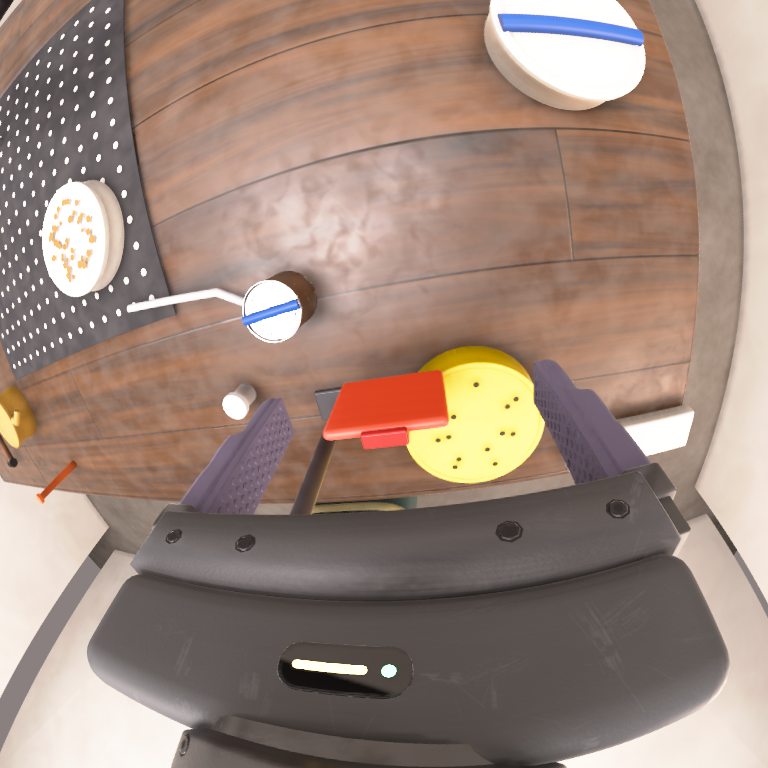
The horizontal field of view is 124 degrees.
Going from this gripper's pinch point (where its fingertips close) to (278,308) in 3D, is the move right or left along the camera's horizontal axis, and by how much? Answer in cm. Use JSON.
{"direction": "left", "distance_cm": 10.6}

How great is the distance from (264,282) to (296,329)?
5.4 centimetres

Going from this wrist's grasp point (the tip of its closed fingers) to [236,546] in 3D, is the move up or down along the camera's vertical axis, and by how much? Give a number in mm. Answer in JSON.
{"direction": "down", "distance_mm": 26}

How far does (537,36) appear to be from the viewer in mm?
177

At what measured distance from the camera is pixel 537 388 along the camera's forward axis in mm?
137

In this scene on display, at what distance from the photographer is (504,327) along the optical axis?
35.7 centimetres

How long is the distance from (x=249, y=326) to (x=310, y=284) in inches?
3.03

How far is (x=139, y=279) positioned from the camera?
14.10 inches

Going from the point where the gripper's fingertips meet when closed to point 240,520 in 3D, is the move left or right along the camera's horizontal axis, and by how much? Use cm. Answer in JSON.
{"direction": "left", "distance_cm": 4.1}

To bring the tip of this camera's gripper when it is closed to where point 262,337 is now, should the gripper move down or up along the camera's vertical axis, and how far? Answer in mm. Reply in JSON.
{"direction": "up", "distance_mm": 52}

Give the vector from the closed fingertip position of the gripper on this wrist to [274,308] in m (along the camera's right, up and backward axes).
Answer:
(-0.110, 0.076, -0.156)

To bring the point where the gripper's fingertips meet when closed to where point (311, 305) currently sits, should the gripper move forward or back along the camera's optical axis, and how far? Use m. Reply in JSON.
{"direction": "forward", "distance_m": 0.193}

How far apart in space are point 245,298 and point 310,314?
0.233 ft

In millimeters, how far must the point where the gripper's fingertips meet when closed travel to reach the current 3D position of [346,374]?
252

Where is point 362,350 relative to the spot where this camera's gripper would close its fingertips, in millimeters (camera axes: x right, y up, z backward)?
(-33, 43, -231)

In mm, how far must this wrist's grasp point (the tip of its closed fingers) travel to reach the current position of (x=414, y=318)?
224

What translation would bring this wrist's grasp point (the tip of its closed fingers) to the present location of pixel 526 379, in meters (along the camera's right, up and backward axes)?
(0.132, 0.011, -0.180)

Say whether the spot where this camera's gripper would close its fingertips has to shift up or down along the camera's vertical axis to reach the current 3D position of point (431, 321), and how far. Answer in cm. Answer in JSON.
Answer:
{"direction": "up", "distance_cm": 7.2}

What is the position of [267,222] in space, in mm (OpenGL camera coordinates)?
(-121, 167, -327)

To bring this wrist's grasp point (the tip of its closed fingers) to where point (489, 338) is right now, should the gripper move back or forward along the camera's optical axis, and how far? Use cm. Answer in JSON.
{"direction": "forward", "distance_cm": 21.2}
